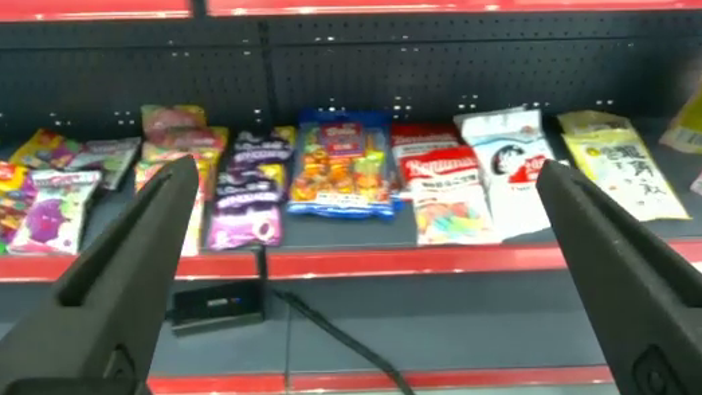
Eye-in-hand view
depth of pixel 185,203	4.6 in
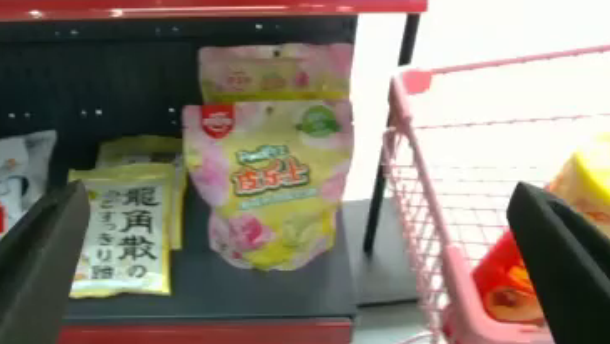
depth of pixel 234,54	23.5 in
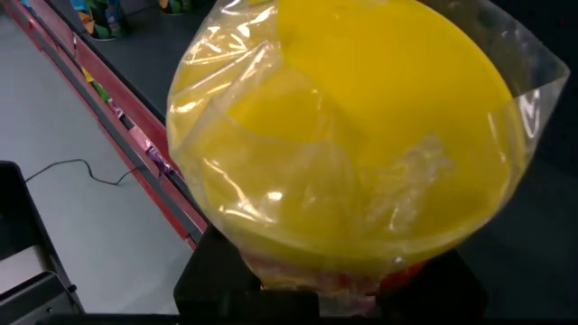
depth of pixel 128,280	44.4 in
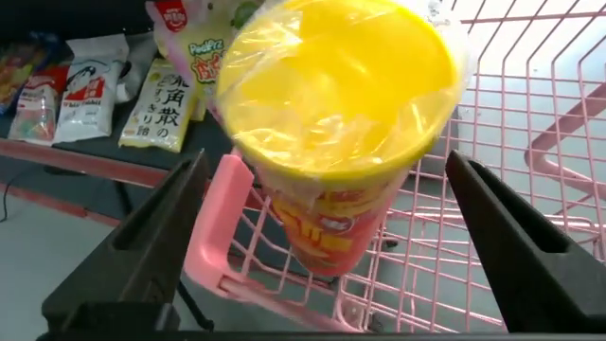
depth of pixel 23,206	47.5 in
